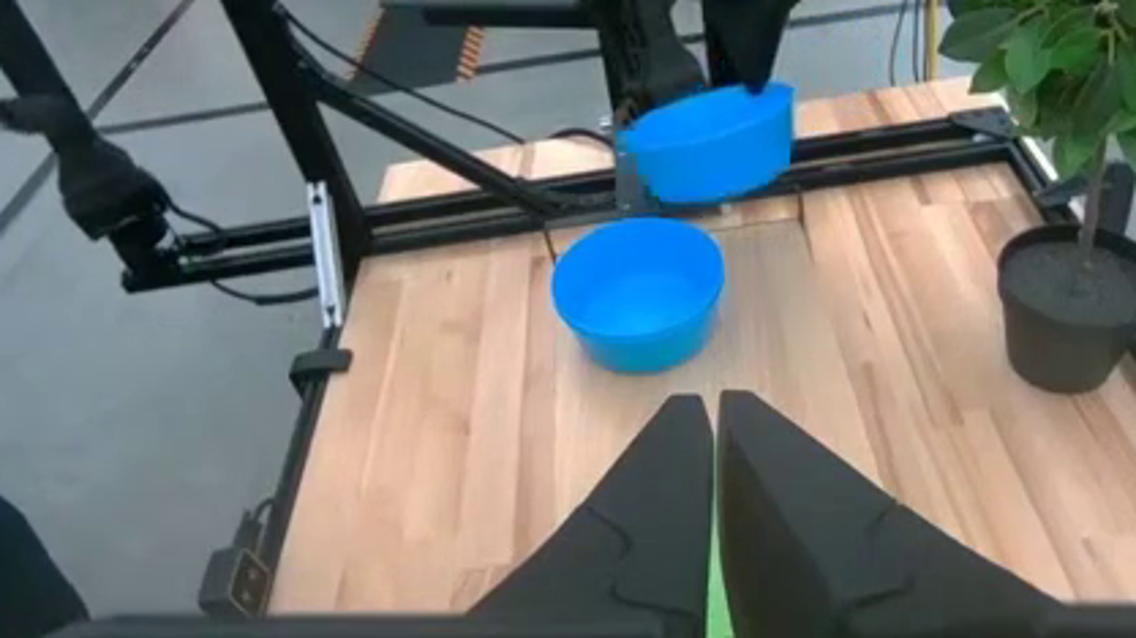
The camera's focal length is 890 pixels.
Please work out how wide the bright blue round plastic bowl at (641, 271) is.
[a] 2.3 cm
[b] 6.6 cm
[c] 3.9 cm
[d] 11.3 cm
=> d
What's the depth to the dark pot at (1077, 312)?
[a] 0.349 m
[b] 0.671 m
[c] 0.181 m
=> b
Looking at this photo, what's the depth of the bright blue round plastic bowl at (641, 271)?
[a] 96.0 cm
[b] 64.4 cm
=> b
